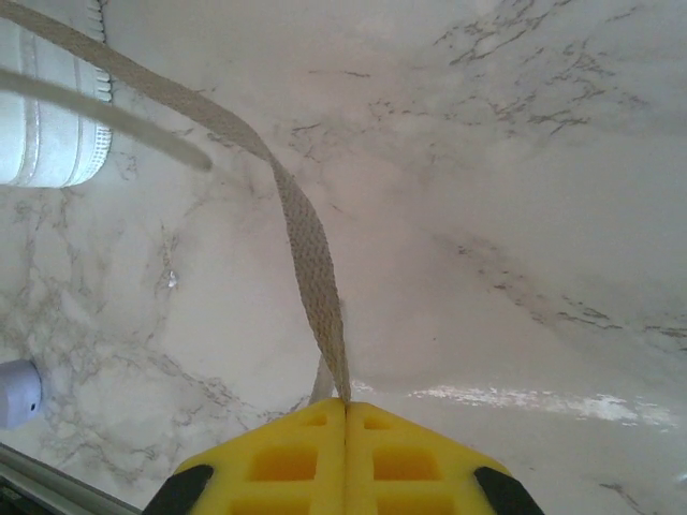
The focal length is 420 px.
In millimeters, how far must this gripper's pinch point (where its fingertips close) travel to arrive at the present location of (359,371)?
66

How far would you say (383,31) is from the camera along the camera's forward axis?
0.132 meters

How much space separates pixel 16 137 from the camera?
0.635 feet

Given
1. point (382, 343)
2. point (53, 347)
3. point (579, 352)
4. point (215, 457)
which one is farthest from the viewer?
point (53, 347)

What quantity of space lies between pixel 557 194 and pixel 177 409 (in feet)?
0.711

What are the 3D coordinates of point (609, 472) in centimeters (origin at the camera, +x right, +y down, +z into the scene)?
(7.4, 5.9, 11.6)

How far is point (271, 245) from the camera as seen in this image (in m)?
0.174

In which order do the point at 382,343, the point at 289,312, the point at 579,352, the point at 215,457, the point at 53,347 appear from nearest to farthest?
1. the point at 215,457
2. the point at 579,352
3. the point at 382,343
4. the point at 289,312
5. the point at 53,347

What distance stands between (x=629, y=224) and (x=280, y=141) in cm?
11.7

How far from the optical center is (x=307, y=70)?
0.150 m

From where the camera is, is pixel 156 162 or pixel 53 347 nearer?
pixel 156 162

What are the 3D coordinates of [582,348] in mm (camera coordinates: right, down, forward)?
(65, 24, 115)

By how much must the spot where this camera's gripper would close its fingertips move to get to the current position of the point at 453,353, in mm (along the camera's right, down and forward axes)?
(35, -6, 43)

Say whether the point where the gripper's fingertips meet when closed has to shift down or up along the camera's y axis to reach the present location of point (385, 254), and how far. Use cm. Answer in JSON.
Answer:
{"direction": "up", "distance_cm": 3.8}

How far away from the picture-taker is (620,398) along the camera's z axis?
4.39 inches

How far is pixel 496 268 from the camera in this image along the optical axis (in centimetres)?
12.5

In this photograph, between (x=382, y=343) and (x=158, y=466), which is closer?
(x=382, y=343)

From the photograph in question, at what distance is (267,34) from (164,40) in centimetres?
6.4

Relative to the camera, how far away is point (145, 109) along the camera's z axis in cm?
20.6

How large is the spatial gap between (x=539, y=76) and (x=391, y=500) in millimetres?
107

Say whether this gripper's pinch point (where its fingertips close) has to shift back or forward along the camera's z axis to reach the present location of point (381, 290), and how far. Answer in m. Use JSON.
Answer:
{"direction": "forward", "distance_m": 0.055}

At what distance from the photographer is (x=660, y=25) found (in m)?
0.095

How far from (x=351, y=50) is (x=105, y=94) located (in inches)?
5.90

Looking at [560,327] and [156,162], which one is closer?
[560,327]

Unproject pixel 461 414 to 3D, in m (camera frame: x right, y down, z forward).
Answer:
(0.039, 0.051, 0.138)

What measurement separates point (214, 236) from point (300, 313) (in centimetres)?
5.7

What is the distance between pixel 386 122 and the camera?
13.6cm
